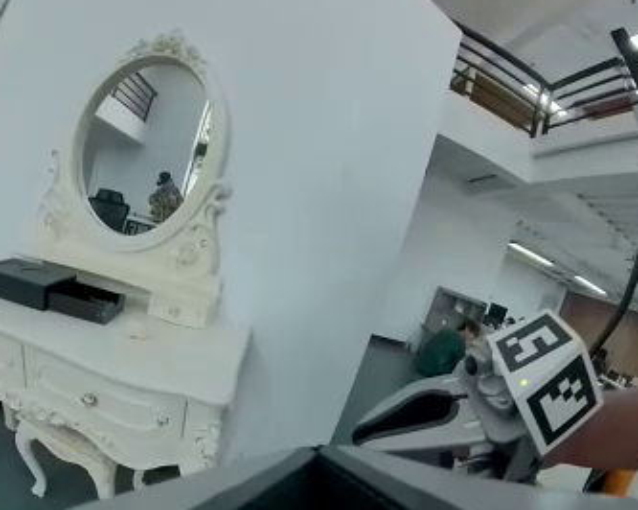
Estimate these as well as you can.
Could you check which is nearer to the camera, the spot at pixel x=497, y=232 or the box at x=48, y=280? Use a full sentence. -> Of the spot at pixel x=497, y=232 and the box at x=48, y=280, the camera is closer to the box at x=48, y=280.
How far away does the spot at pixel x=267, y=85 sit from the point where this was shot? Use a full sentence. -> The camera is separated from the spot at pixel x=267, y=85 by 0.991 metres.
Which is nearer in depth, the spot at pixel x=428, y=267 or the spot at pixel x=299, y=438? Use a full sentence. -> Between the spot at pixel x=428, y=267 and the spot at pixel x=299, y=438, the lens is nearest to the spot at pixel x=299, y=438.
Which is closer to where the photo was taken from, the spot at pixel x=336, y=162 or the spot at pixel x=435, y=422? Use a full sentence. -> Comparing how far the spot at pixel x=336, y=162 and the spot at pixel x=435, y=422 are from the camera, the nearer is the spot at pixel x=435, y=422.
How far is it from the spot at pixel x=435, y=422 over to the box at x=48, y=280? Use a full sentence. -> Taking depth into account, the spot at pixel x=435, y=422 and the box at x=48, y=280 are 0.954 metres apart.
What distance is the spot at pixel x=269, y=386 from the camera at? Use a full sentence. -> The camera's distance to the spot at pixel x=269, y=386 comes out to 1.049 metres.
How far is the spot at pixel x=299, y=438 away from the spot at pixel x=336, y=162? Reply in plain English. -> Straight-line distance, the spot at pixel x=299, y=438 to the spot at pixel x=336, y=162: 1.143 metres.
